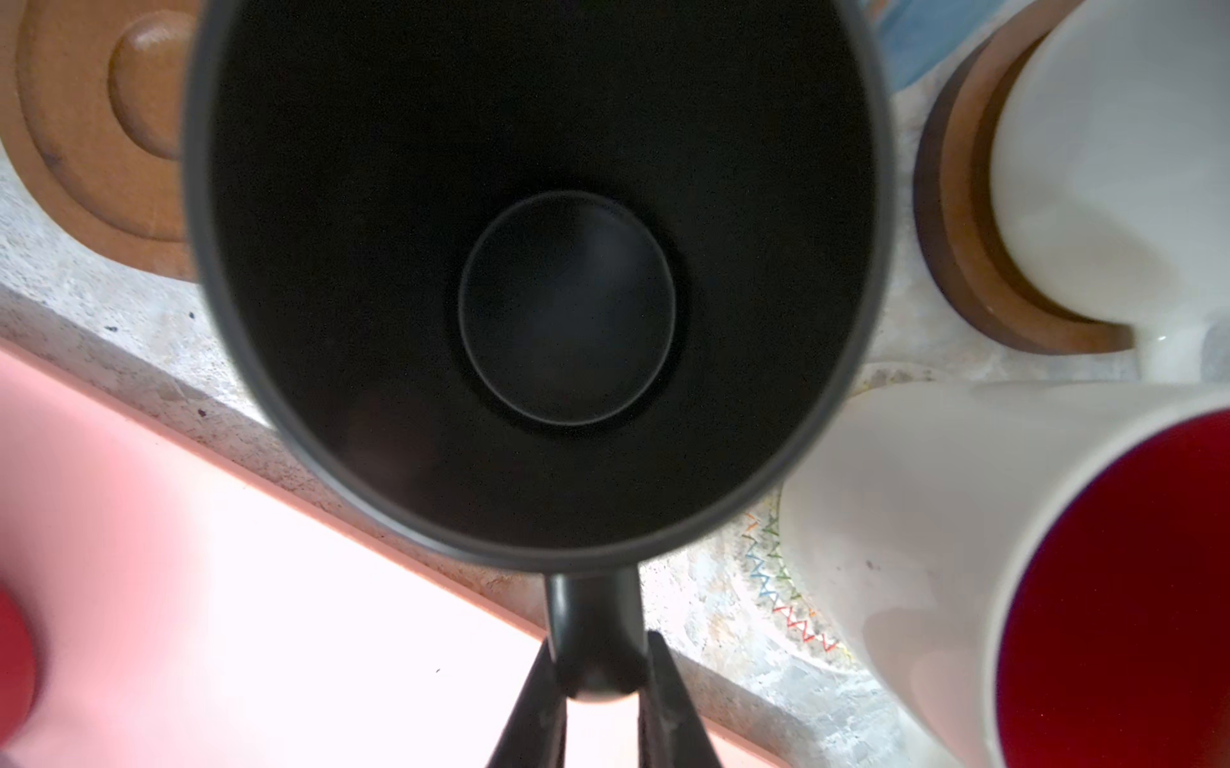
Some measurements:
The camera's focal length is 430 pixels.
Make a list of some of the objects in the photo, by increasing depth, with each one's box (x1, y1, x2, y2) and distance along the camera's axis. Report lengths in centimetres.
- white cup: [780, 383, 1230, 768], 8.8 cm
- round wooden coaster: [914, 0, 1133, 355], 14.1 cm
- stitched fabric coaster: [726, 362, 951, 670], 15.5 cm

